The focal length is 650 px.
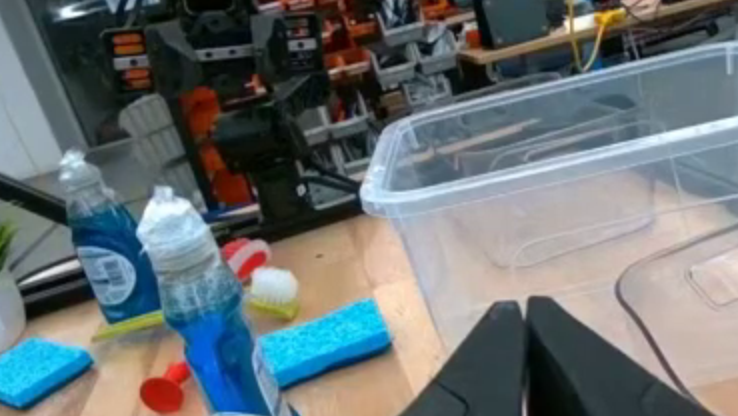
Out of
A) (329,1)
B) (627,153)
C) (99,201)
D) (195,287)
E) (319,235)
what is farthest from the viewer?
(329,1)

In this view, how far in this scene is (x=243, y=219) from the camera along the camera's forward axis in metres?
0.808

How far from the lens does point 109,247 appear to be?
24.01 inches

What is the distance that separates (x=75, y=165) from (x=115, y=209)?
0.163ft

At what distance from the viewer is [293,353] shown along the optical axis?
0.470 meters

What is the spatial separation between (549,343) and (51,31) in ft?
19.107

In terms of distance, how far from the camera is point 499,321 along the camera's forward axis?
0.308 feet

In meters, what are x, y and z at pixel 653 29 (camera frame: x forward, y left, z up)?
(2.368, -1.090, 0.689)

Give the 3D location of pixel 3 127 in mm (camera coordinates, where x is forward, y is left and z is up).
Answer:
(5294, 2755, 615)

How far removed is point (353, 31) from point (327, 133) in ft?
1.219

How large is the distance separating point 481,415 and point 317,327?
0.437 metres

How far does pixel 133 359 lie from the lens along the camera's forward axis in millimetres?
577

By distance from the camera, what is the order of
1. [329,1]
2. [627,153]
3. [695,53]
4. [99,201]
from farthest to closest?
[329,1] → [99,201] → [695,53] → [627,153]

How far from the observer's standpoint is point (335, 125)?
93.78 inches

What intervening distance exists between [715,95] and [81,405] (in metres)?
0.520

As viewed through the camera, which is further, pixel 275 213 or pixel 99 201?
pixel 275 213

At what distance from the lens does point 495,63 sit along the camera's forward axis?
233.4 centimetres

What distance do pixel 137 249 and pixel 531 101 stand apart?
1.263 ft

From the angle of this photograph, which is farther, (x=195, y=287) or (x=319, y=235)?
(x=319, y=235)

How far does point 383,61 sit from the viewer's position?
7.704ft

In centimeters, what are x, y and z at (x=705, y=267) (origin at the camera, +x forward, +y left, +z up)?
(27.1, -15.0, -2.6)

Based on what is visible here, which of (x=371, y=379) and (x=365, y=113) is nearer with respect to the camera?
(x=371, y=379)

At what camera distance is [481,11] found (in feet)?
7.701
